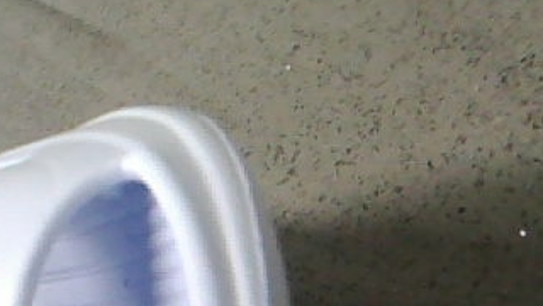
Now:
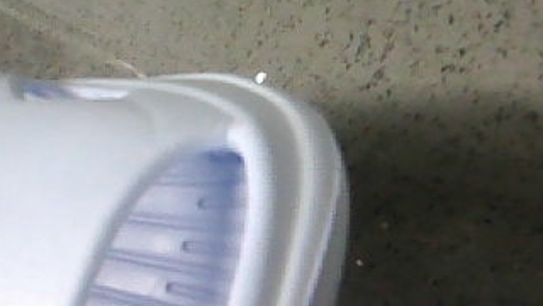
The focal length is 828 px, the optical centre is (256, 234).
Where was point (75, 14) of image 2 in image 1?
hidden
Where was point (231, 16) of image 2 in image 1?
hidden
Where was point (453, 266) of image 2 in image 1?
[357, 302]
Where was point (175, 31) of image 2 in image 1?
hidden
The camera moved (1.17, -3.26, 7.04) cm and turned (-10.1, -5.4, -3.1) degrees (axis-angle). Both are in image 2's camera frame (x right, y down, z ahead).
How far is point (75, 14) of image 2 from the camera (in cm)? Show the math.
Same point in image 1: hidden, so can't triangulate
Depth ≈ 47.9 cm
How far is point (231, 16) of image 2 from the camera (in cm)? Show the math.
Same point in image 1: hidden, so can't triangulate
Depth ≈ 34.2 cm
